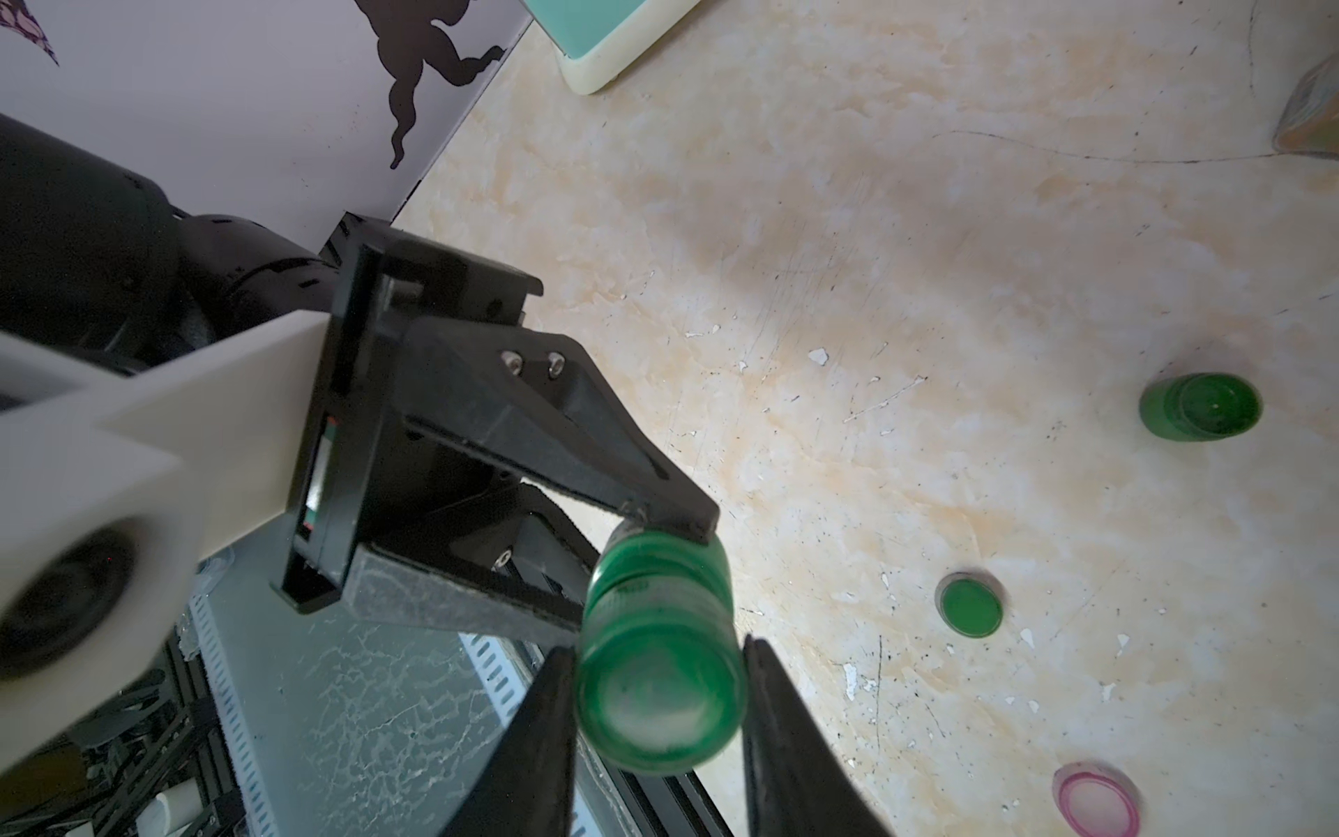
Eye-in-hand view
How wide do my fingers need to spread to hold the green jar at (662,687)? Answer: ~1.2 inches
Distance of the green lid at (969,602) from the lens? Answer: ~11.0 inches
